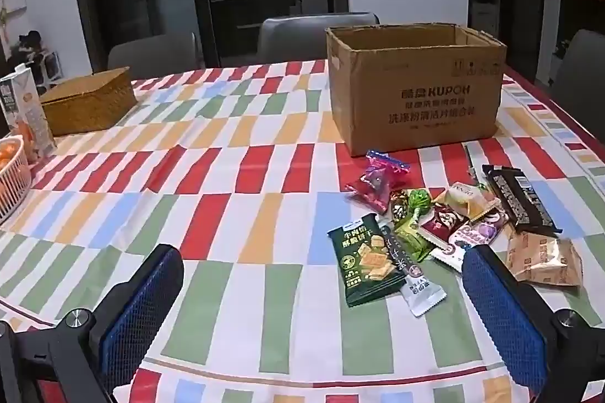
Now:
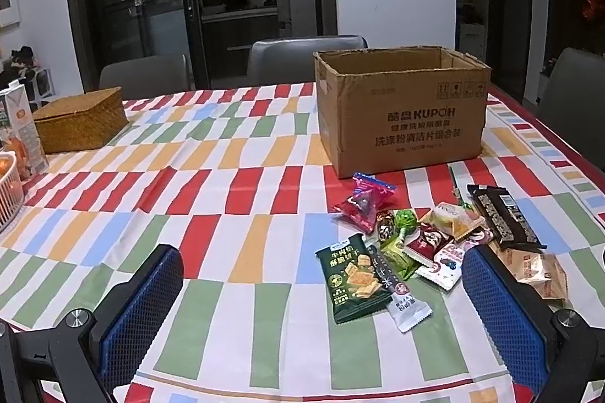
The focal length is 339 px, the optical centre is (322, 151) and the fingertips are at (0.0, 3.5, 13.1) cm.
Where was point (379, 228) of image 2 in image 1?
[393, 208]
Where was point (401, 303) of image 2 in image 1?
[415, 286]
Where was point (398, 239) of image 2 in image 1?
[412, 219]
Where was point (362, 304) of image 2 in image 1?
[375, 287]
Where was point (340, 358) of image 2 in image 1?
[352, 343]
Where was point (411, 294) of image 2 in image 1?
[425, 277]
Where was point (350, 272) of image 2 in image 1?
[362, 253]
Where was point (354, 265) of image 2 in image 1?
[367, 246]
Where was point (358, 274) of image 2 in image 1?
[371, 255]
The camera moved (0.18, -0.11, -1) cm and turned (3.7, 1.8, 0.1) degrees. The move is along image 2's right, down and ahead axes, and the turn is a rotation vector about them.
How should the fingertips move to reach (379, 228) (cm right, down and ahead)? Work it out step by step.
Match in image 1: (393, 208)
Lens distortion: small
Corrected for the turn = (393, 208) rotated by (-3.7, -1.8, -0.1) degrees = (383, 230)
Disparity in x = 383 - 379 = 4 px, too small to triangulate
Depth by eye ~ 35.3 cm
Right of the camera ~ 6.1 cm
Down from the camera ~ 8.3 cm
Offset = (right, down, depth) - fingertips = (6.1, 8.3, 35.3) - (0.0, 3.5, 13.1) = (6.1, 4.8, 22.2) cm
Is that point where the fingertips would close? no
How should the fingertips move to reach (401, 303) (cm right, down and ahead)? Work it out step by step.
Match in image 1: (415, 286)
Lens distortion: too large to triangulate
Depth by eye ~ 26.5 cm
Right of the camera ~ 6.8 cm
Down from the camera ~ 13.1 cm
Offset = (right, down, depth) - fingertips = (6.8, 13.1, 26.5) - (0.0, 3.5, 13.1) = (6.8, 9.6, 13.4) cm
Is that point where the fingertips would close? no
